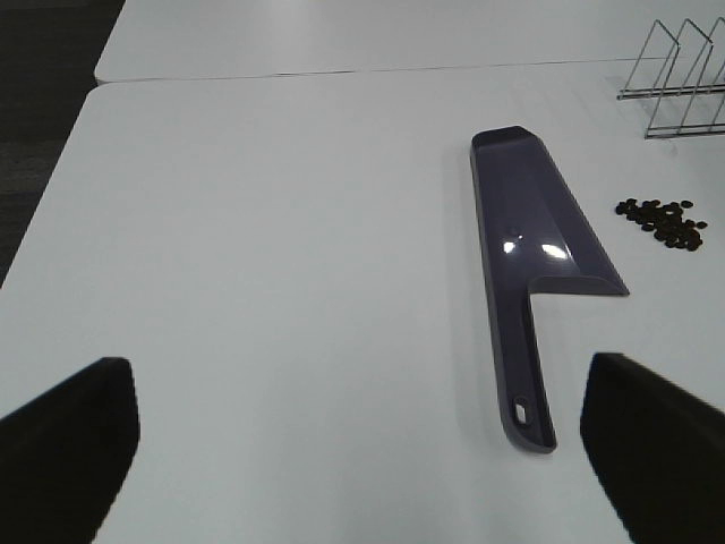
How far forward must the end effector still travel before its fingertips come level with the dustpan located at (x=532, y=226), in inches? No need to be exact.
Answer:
14 in
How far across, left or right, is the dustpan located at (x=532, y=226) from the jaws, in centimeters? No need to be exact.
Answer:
16 cm to the right
